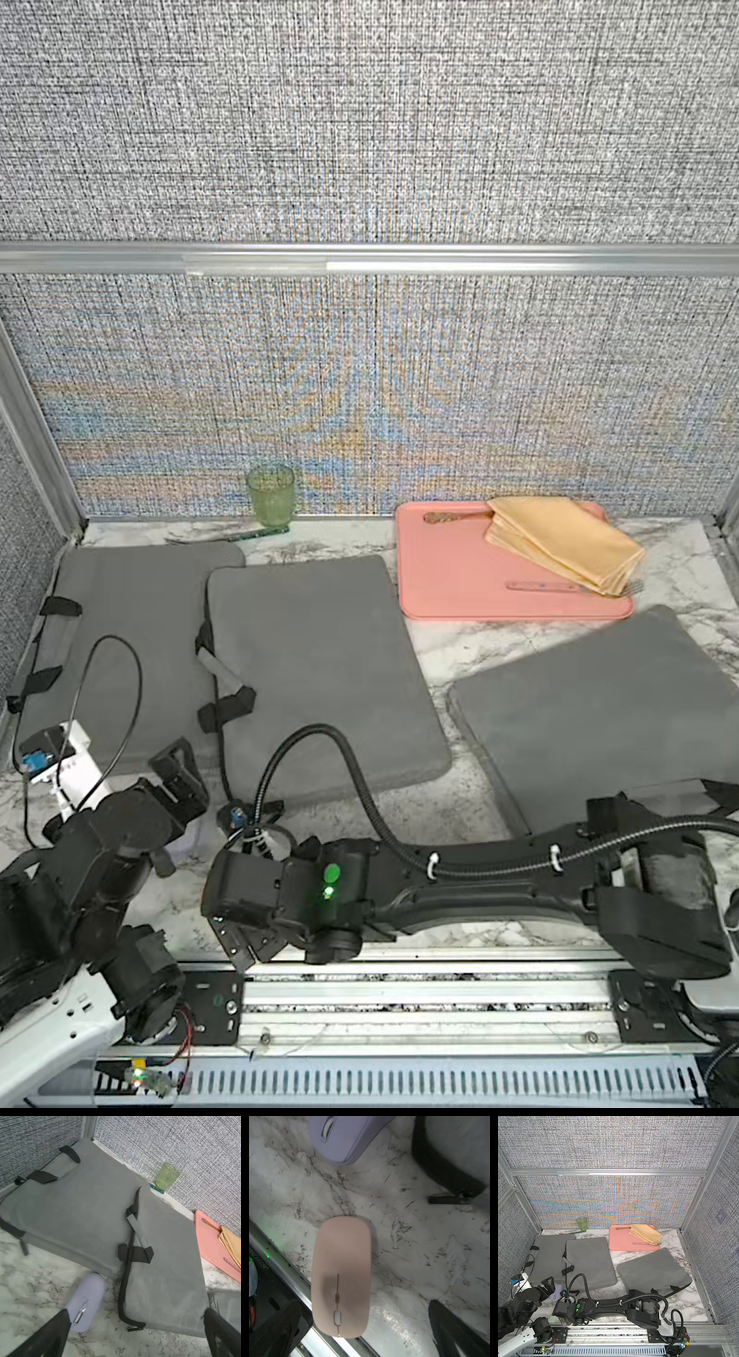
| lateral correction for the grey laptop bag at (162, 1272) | right |
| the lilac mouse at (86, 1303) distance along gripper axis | 4.1 in |
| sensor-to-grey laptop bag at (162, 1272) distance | 13.4 in |
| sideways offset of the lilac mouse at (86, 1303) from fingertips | 3.3 in to the left |
